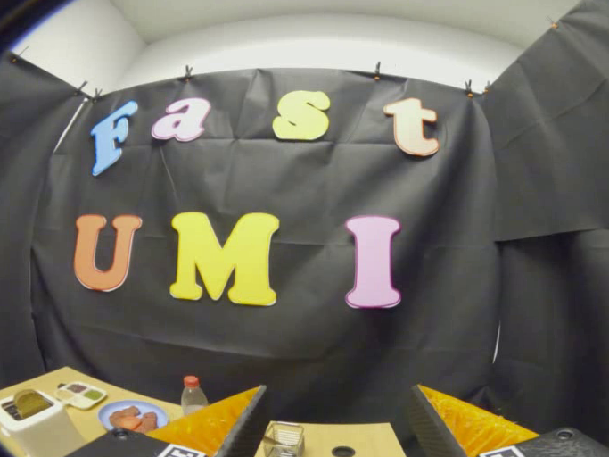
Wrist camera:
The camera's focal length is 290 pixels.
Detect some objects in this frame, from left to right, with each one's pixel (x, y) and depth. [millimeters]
1. pink foam letter: [184, 121], 807 mm
2. yellow foam letter: [245, 253], 832 mm
3. yellow foam letter: [301, 117], 854 mm
4. pink foam letter: [373, 235], 844 mm
5. orange foam letter: [409, 115], 870 mm

